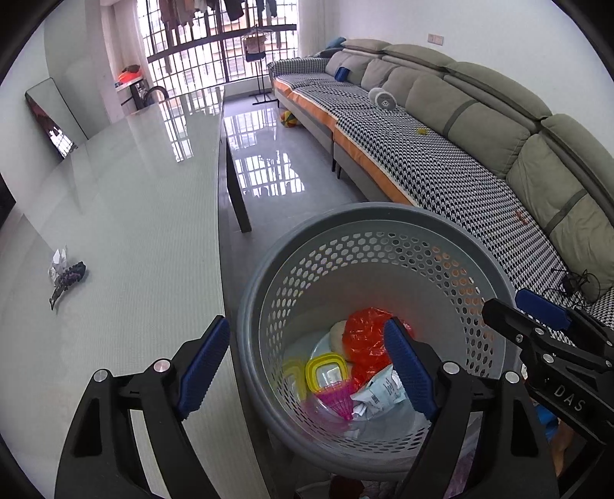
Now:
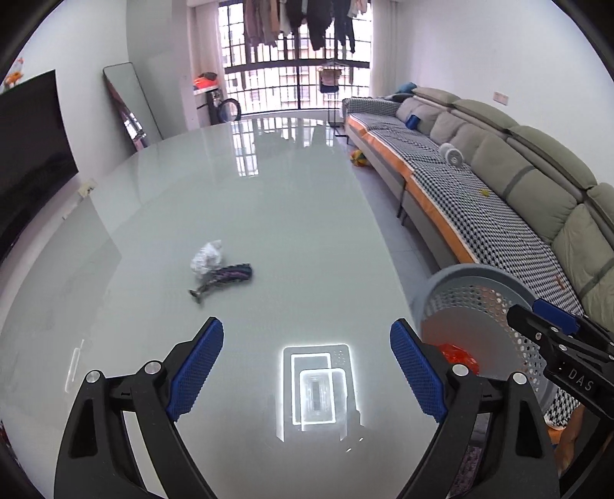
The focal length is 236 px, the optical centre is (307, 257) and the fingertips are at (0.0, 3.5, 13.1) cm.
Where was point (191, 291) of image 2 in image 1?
[50, 299]
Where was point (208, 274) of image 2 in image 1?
[57, 280]
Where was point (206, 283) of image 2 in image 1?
[56, 289]
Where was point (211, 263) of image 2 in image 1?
[58, 268]
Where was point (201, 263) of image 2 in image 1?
[52, 271]
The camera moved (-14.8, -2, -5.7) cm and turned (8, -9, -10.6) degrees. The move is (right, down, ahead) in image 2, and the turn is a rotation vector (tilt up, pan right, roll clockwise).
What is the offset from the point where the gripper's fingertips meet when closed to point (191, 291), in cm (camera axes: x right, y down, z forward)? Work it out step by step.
Same point in image 1: (50, 299)
Lens distortion: too large to triangulate
Estimated depth ~ 23.4 cm
Right of the camera ~ -12.7 cm
Down from the camera ~ 3.7 cm
From the fingertips = (right, down, depth) - fingertips = (-12.7, 3.7, 23.4) - (0.0, 3.5, 13.1) = (-12.7, 0.2, 10.3) cm
If I closed now, would that point be between the fingertips? no
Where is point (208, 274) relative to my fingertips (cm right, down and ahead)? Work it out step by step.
Same point in image 1: (57, 280)
Lens distortion: too large to triangulate
Estimated depth ~ 24.3 cm
Right of the camera ~ -10.9 cm
Down from the camera ~ 2.0 cm
From the fingertips = (right, down, depth) - fingertips = (-10.9, 2.0, 24.3) - (0.0, 3.5, 13.1) = (-10.9, -1.5, 11.2) cm
If I closed now, would that point be between the fingertips? no
